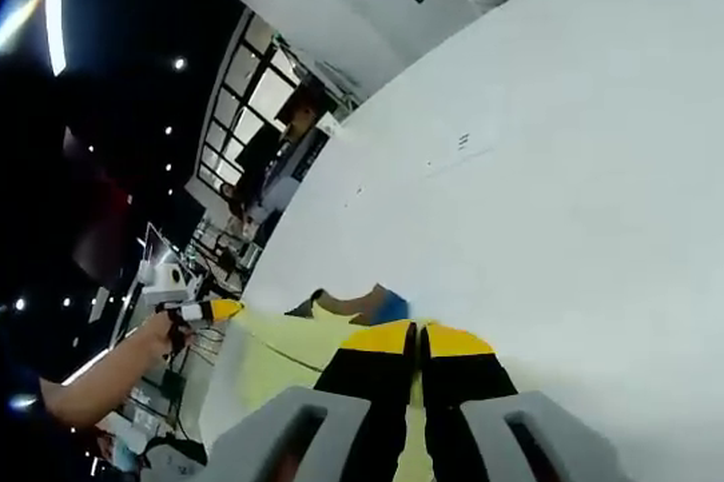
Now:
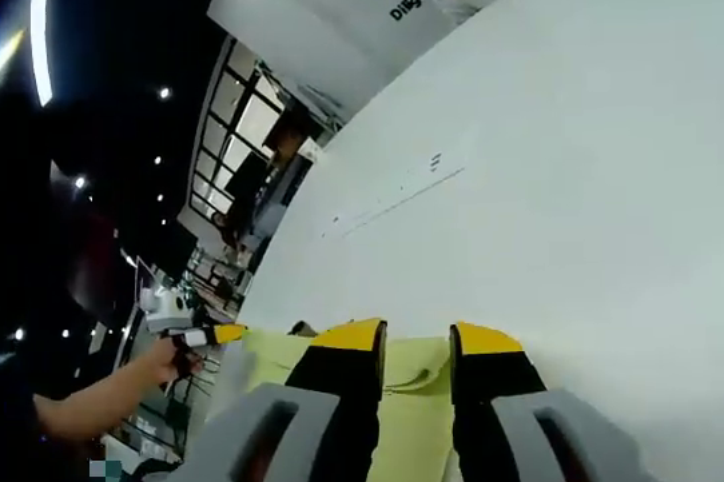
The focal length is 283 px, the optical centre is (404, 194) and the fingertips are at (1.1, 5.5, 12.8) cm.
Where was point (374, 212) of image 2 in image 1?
[394, 188]
